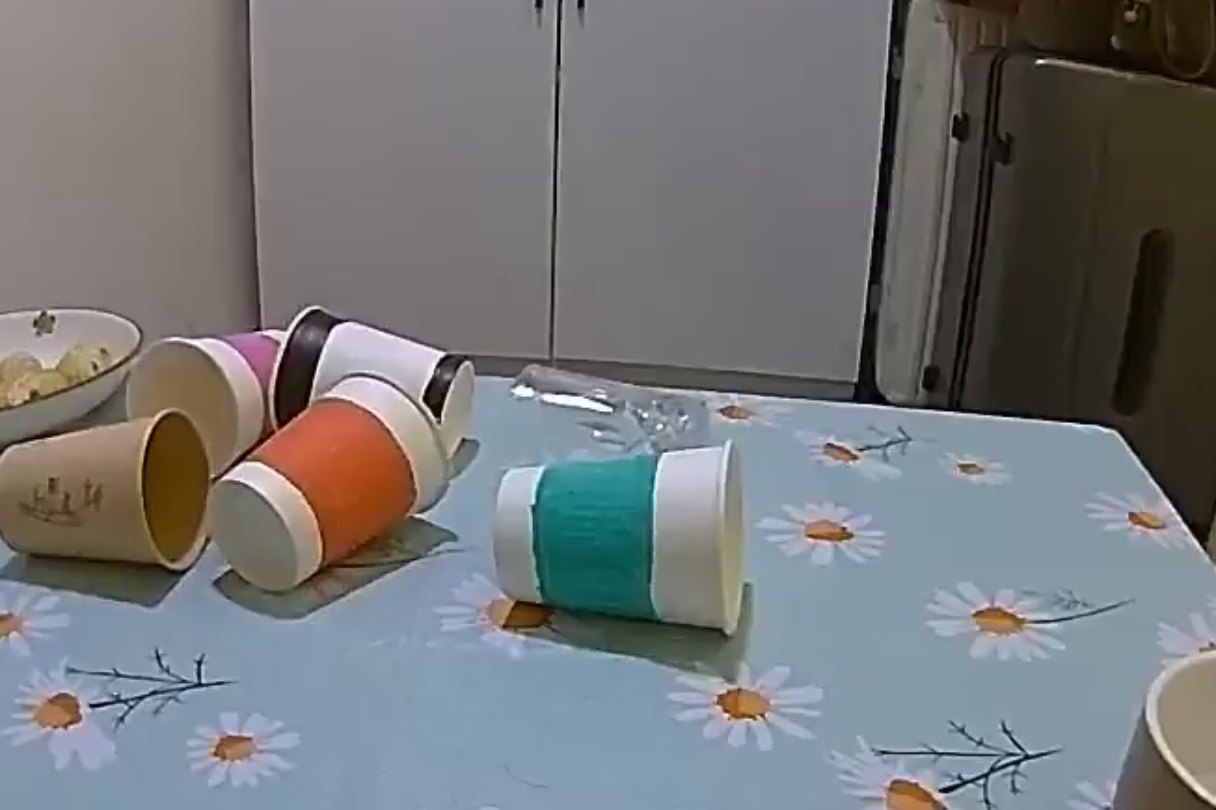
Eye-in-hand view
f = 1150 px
**If you faced the camera, which of your ears, left or right, would be farther from the brown paper cup @ 114,492?**
Left.

**For a person standing where the camera is and facing the same way, which hand, right or left, is nearer to the brown paper cup @ 114,492?**
Left.

**Does a rightward nudge carry the orange-banded paper cup @ 364,459 toward the centre or away from the centre of the image?**
Toward the centre.

**Going by the picture, should the orange-banded paper cup @ 364,459 be shifted right or left to make it less off-centre?**
Right.

